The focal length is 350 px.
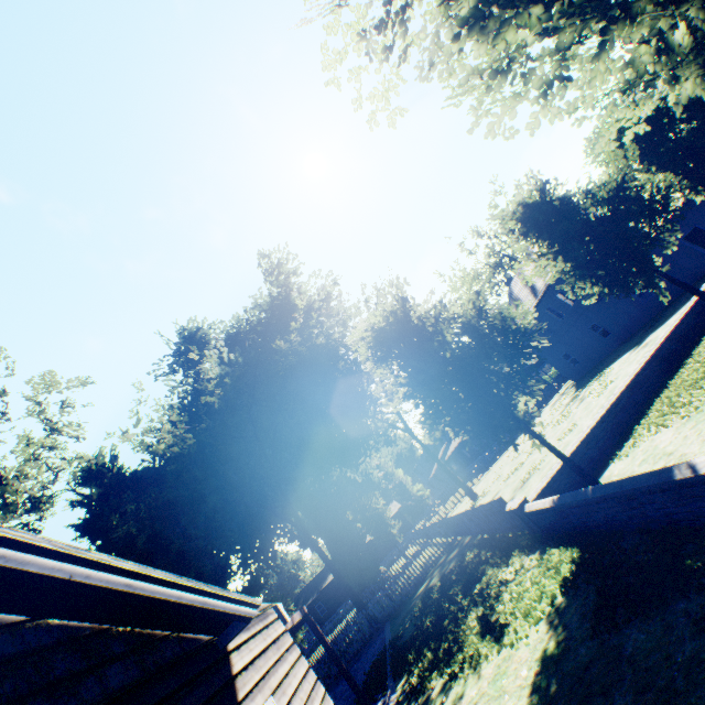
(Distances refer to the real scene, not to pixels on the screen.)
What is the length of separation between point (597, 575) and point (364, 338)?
6989 millimetres

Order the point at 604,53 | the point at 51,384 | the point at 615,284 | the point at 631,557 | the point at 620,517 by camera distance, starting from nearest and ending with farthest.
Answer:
the point at 604,53 → the point at 631,557 → the point at 620,517 → the point at 615,284 → the point at 51,384

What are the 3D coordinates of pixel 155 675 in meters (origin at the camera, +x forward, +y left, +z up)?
(3.34, 1.86, -3.06)

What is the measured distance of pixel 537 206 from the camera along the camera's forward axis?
12.0 meters

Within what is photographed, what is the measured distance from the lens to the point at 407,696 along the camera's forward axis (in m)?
8.73

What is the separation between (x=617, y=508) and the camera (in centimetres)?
616

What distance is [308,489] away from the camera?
3669cm

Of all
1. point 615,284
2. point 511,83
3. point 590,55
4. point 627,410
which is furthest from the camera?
point 615,284

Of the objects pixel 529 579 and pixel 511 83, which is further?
pixel 529 579

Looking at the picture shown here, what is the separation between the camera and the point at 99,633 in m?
3.07

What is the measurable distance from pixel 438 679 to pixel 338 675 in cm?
1473

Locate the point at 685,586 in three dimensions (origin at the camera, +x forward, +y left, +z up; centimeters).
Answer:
(432, -408, -287)

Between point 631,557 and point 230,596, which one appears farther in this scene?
point 631,557

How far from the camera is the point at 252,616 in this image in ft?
15.1

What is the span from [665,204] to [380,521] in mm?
34553

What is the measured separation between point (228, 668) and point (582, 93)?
7398mm

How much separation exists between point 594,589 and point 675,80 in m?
6.95

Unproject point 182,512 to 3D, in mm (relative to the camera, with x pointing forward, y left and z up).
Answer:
(30438, 14696, -13840)

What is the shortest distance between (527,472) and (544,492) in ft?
32.7

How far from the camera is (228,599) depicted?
4281 mm

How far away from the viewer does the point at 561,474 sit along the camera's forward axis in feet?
33.3

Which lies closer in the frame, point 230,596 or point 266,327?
point 230,596

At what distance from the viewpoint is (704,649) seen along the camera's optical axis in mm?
3545
